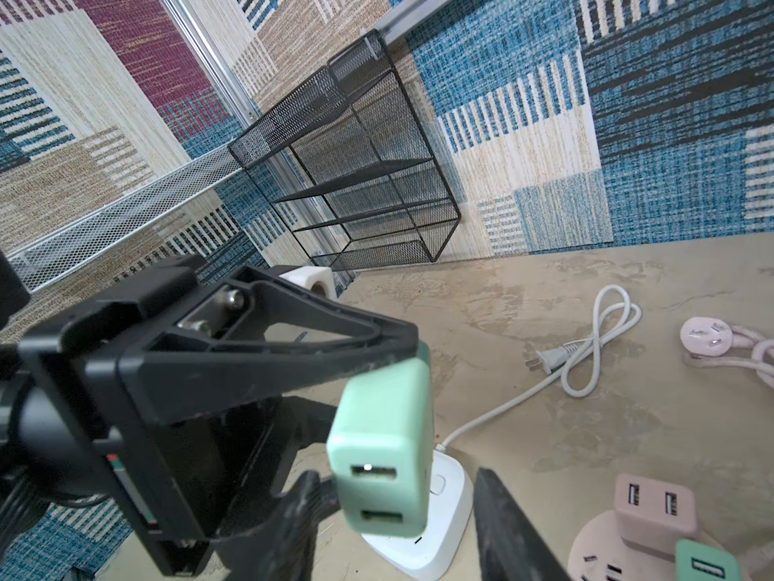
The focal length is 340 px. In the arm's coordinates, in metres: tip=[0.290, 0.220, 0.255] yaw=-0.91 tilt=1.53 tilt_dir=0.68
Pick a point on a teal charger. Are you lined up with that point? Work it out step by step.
Teal charger: at (380, 434)
Spot straight below the gripper: (393, 493)
Offset right in the image ≈ 0.006 m (as if seen from straight overhead; perspective puts the point's pixel left of the landing spot)
Offset up in the image ≈ 0.003 m
Image right, in the arm's axes = (cos(yaw), sin(yaw)) = (cos(-0.91), sin(-0.91)) = (0.614, -0.790)
Image up, in the arm's axes = (-sin(yaw), cos(yaw)) = (0.790, 0.614)
Move = offset right × image right + offset up × image up = 0.006 × (0.614, -0.790) + 0.003 × (0.790, 0.614) = (0.006, -0.003) m
New position = tip + move = (0.290, 0.220) + (0.006, -0.003) = (0.296, 0.217) m
Distance to move = √(0.006² + (-0.003)²) = 0.007 m
Lined up (within 0.02 m)? 0.007 < 0.02, so yes
